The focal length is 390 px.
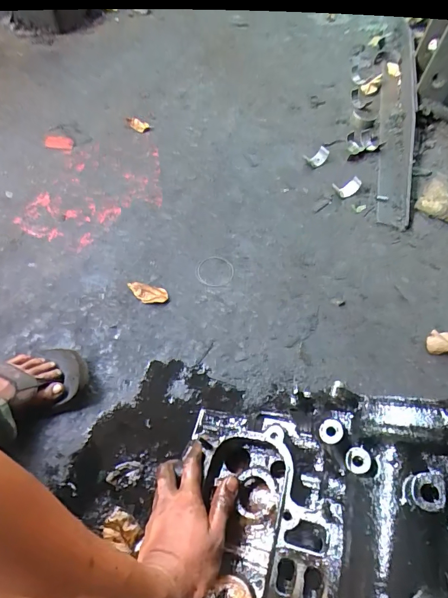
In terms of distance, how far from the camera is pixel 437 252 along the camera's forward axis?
0.896m

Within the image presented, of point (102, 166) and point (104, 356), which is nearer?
point (104, 356)

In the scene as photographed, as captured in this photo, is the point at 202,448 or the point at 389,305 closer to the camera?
the point at 202,448

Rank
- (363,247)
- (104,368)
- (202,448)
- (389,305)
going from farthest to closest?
(363,247)
(389,305)
(104,368)
(202,448)

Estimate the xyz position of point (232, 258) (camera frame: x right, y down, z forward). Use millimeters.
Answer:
(20, -91, 857)

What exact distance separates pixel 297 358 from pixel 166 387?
0.256 m

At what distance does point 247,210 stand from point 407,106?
592 mm

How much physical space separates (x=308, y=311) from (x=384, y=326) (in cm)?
15.4

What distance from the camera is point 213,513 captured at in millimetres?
382

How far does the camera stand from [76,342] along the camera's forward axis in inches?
29.28

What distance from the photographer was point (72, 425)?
656 millimetres

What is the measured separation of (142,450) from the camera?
0.643 meters

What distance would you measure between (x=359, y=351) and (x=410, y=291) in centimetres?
18.3

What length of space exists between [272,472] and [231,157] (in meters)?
0.818

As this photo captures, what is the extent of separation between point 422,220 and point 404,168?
158 millimetres

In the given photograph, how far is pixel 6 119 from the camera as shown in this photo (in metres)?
1.057

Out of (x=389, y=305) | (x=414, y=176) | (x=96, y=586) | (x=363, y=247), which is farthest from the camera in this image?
(x=414, y=176)

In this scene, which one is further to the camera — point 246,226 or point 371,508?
point 246,226

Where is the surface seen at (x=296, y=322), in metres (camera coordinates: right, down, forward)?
(0.147, 0.048, 0.782)

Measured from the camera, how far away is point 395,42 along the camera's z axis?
46.83 inches

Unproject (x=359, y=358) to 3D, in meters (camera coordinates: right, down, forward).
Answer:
(0.269, 0.119, 0.768)

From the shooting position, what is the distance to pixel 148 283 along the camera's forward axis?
816 millimetres

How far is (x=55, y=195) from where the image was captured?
3.144 feet
